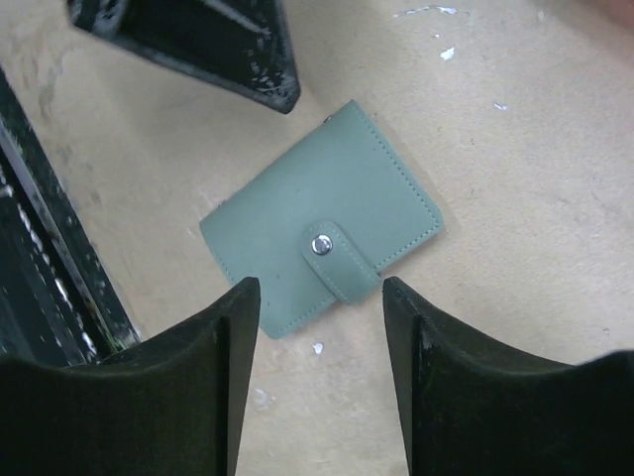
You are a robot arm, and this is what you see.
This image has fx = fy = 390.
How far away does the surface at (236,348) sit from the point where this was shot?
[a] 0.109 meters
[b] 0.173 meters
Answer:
[a]
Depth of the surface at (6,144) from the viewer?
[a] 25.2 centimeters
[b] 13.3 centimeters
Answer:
[a]
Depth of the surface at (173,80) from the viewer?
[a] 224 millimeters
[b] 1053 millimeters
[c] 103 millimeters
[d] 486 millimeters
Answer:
[a]
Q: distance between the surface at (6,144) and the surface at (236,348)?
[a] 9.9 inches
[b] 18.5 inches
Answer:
[a]
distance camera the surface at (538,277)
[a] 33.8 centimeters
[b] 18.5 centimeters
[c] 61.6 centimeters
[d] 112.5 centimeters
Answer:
[b]
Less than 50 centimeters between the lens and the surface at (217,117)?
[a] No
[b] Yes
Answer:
[b]
